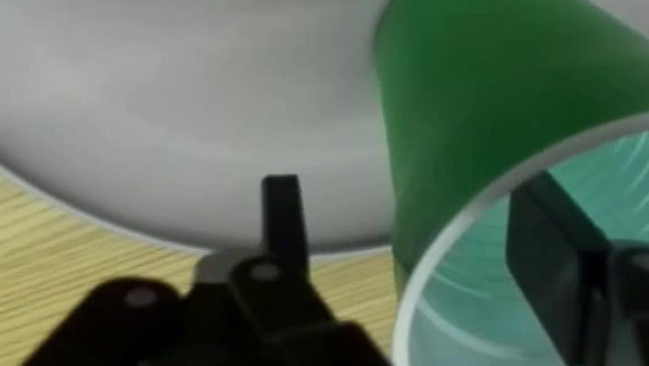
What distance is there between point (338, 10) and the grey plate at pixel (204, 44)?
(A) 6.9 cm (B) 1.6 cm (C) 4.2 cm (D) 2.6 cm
C
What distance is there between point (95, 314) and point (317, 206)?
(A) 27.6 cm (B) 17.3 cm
B
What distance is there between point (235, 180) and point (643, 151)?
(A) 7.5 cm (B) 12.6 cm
B
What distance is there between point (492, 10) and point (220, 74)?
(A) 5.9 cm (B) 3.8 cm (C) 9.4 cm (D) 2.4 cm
C
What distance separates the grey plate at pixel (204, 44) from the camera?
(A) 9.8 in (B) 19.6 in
A
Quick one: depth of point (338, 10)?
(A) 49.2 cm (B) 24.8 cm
B
